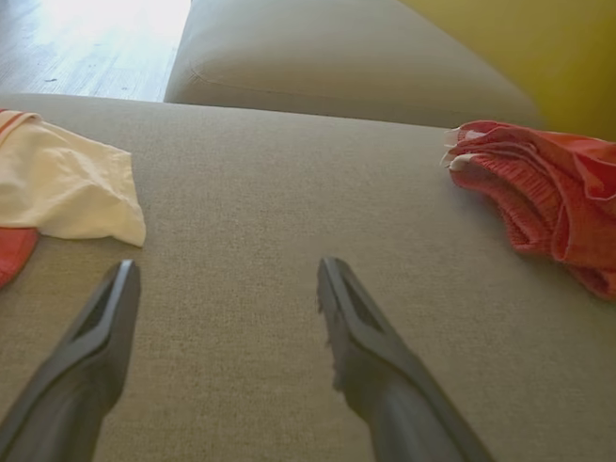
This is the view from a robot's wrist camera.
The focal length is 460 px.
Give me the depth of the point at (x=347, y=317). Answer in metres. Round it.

Roughly 0.09 metres

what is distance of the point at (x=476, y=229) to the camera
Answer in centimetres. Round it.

Roughly 33 centimetres

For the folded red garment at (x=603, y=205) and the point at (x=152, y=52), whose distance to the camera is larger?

The point at (x=152, y=52)

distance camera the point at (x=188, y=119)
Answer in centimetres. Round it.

Roughly 41 centimetres

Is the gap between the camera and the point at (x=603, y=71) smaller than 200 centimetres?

Yes

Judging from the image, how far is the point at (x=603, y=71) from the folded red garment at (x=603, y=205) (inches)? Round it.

Roughly 22 inches

